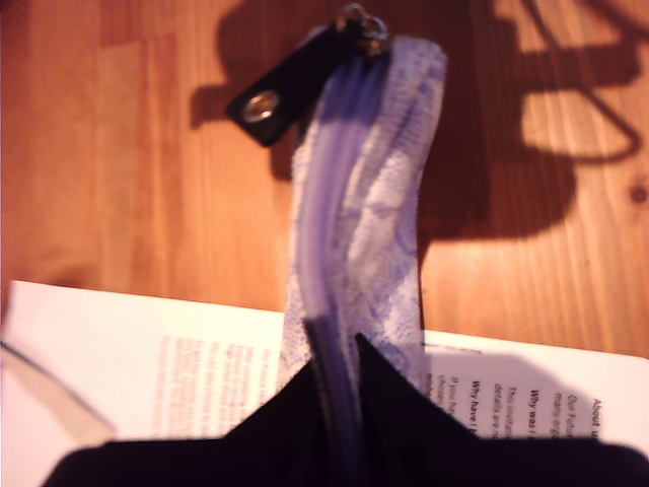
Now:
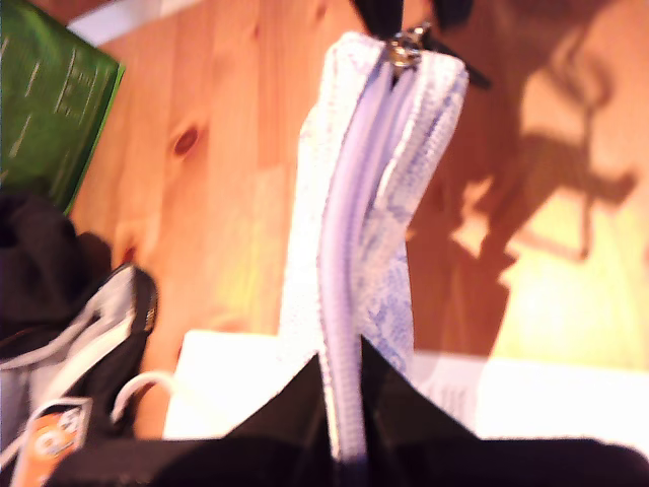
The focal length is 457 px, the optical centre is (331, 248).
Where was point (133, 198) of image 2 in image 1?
out of view
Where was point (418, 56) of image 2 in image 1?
moved
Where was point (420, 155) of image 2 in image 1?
moved
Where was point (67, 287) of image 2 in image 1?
out of view
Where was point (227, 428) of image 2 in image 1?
[74, 410]
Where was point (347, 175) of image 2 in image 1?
moved
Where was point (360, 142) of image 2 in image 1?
moved
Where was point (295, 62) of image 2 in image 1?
out of view
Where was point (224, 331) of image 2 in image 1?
[63, 281]
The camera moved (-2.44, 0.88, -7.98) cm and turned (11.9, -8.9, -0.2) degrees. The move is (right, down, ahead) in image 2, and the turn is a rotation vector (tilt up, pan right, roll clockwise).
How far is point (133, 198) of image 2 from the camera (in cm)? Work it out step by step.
Same point in image 1: out of view, so can't triangulate
Depth by eye ≈ 40.9 cm
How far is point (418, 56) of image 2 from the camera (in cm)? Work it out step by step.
Same point in image 1: it moved, so can't triangulate
Depth by eye ≈ 11.2 cm
